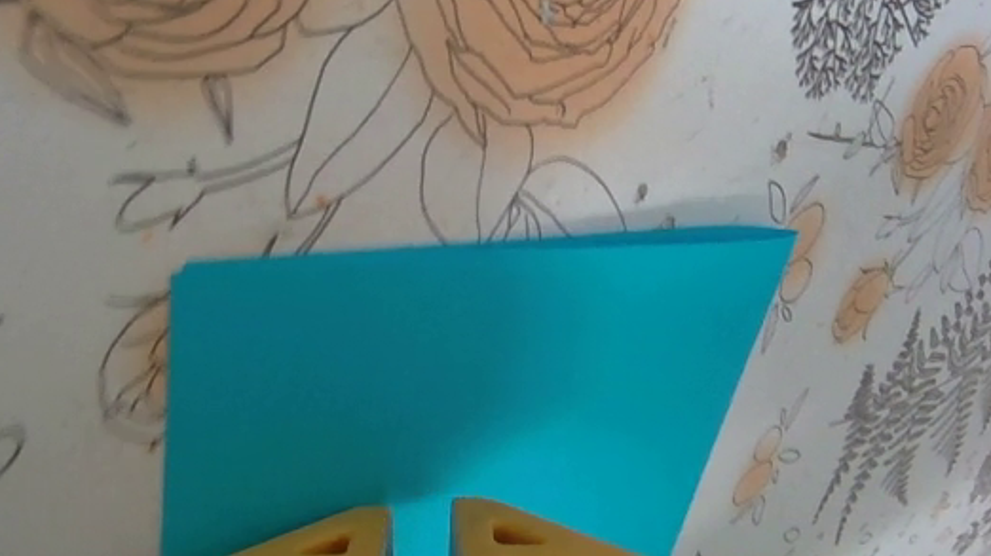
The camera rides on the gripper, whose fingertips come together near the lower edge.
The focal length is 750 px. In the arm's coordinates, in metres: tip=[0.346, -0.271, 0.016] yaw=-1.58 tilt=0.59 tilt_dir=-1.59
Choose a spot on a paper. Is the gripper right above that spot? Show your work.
Paper: at (551, 378)
Spot straight below the gripper: (401, 516)
Error right in the picture ≈ 0.025 m
Error up in the picture ≈ 0.013 m
Picture right, in the arm's axes = (cos(yaw), sin(yaw)) = (cos(-1.58), sin(-1.58)) = (-0.009, -1.000)
Picture up, in the arm's axes = (-sin(yaw), cos(yaw)) = (1.000, -0.009)
Move = error right × picture right + error up × picture up = 0.025 × (-0.009, -1.000) + 0.013 × (1.000, -0.009) = (0.013, -0.025) m
New position = tip + move = (0.346, -0.271) + (0.013, -0.025) = (0.359, -0.296) m
Length of the move = √(0.013² + (-0.025)²) = 0.028 m
Lined up (within 0.02 m)? 0.028 ≥ 0.02, so no
